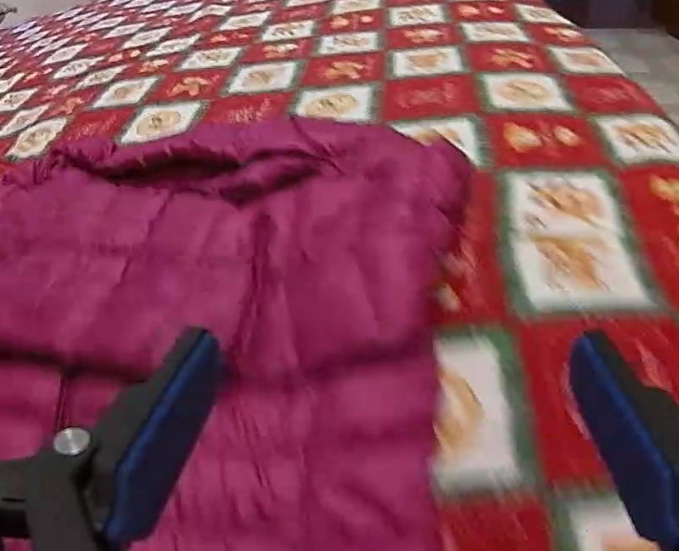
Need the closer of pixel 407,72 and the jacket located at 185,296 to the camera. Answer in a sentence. The jacket located at 185,296 is nearer.
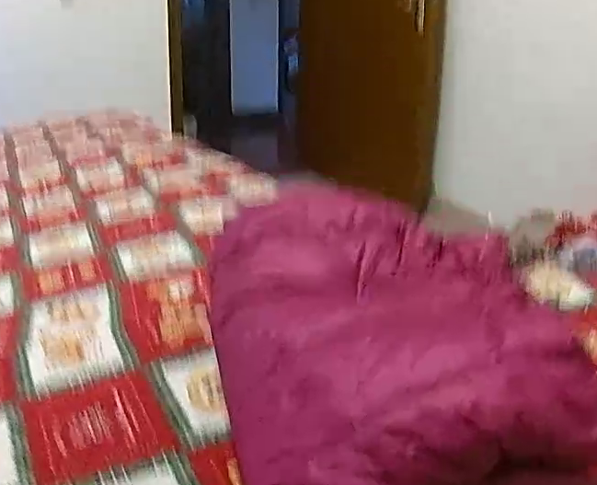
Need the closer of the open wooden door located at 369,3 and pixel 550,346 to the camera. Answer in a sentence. Pixel 550,346 is nearer.
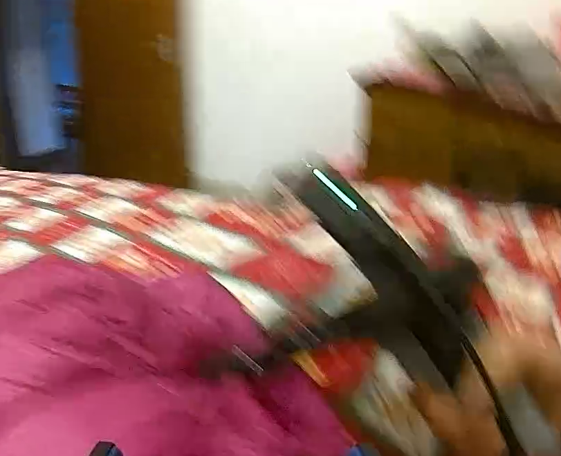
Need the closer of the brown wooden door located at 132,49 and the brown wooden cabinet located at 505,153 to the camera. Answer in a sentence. The brown wooden cabinet is nearer.
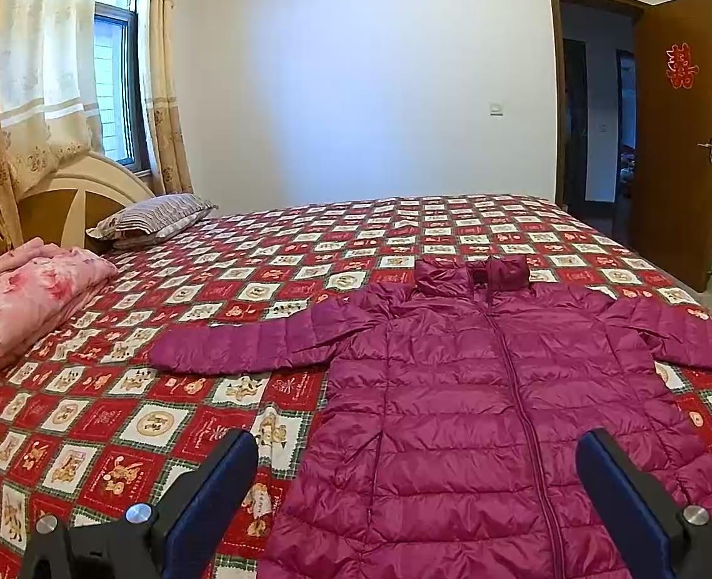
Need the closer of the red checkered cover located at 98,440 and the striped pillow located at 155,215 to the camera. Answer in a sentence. The red checkered cover is nearer.
